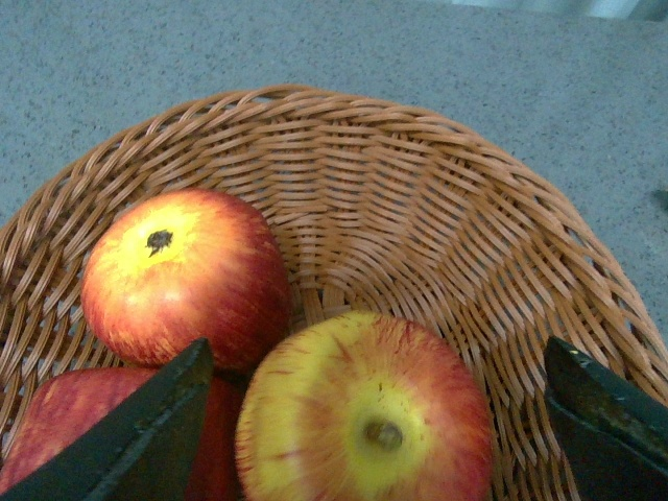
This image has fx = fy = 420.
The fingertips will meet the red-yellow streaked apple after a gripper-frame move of 0 inches left, 1 inch down and 0 inches back.
